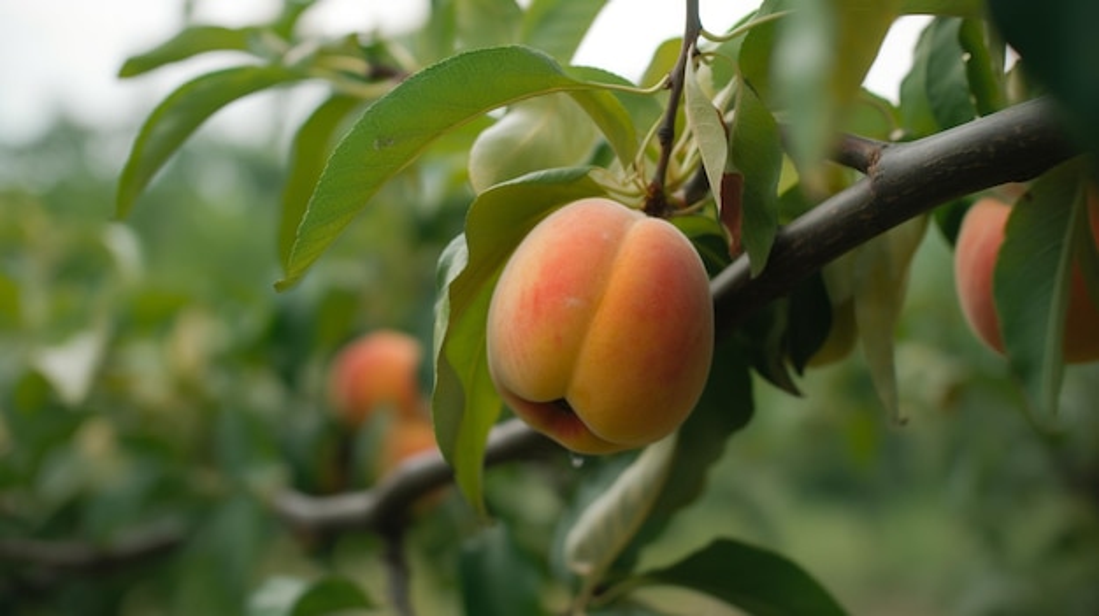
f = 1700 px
Is the breadth of the ripe peach at 601,327 smaller than 0.1 meters?
(a) No
(b) Yes
Answer: (b)
depth from camera for the green leaf at 425,125
(a) 0.346 meters
(b) 0.490 meters
Answer: (b)
Along the viewing direction, how far away is the ripe peach at 601,327?
(a) 0.156 meters
(b) 0.475 meters
(c) 0.272 meters
Answer: (b)
What is the distance between the green leaf at 425,125 and the ripe peach at 601,327, measured point to point?
(a) 0.120 meters
(b) 0.051 meters
(c) 0.185 meters
(d) 0.078 meters
Answer: (d)
